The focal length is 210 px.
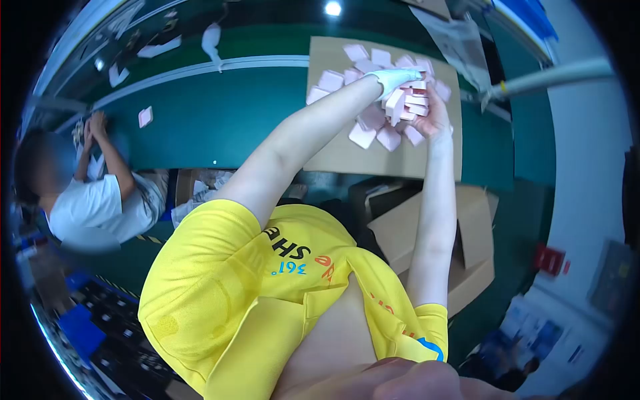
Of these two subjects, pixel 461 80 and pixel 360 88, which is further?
pixel 461 80

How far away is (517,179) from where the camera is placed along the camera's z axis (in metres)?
0.614

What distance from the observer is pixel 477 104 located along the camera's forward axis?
21.15 inches

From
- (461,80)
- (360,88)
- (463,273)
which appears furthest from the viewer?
(463,273)

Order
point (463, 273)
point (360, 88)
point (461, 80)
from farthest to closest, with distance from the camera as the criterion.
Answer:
point (463, 273) > point (461, 80) > point (360, 88)

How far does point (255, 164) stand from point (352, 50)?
0.479 metres

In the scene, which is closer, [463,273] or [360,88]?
[360,88]

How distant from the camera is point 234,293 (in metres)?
0.137

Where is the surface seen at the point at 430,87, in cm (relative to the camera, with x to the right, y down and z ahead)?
(20.5, -21.9, 32.6)

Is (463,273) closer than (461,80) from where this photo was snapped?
No

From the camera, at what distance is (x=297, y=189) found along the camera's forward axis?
1251 millimetres

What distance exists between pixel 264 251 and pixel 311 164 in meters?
0.361

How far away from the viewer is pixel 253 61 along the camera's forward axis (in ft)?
1.563

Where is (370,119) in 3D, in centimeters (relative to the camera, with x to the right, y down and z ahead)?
(11.9, -20.7, 51.2)

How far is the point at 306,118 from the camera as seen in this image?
0.874 ft

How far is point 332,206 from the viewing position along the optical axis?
92.0 centimetres

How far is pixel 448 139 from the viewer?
326 millimetres

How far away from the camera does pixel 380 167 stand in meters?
0.546

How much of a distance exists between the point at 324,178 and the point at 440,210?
3.301ft

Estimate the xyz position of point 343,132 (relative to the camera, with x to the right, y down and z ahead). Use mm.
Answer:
(46, -167, 513)

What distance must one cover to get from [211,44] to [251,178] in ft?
1.789

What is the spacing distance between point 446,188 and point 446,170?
0.034 meters

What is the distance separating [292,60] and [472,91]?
654 mm
